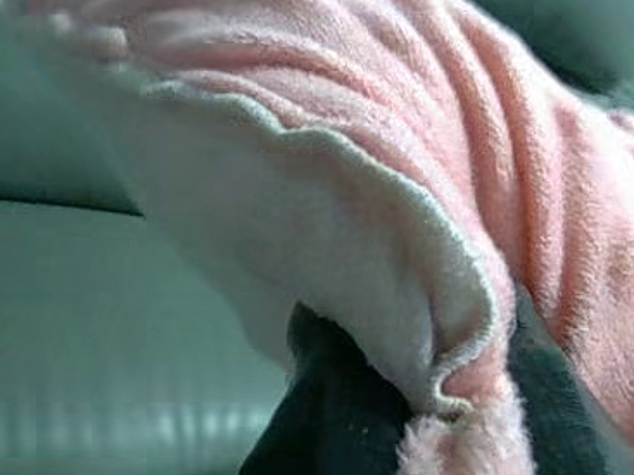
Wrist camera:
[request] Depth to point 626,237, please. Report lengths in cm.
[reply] It's about 10.2cm away.
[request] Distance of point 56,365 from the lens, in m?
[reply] I'd estimate 0.566m.
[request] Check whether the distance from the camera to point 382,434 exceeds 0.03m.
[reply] yes
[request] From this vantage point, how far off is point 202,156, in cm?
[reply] It's about 9.4cm away.
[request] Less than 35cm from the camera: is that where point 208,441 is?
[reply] no
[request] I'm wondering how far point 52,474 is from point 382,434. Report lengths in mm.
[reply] Close to 503mm.
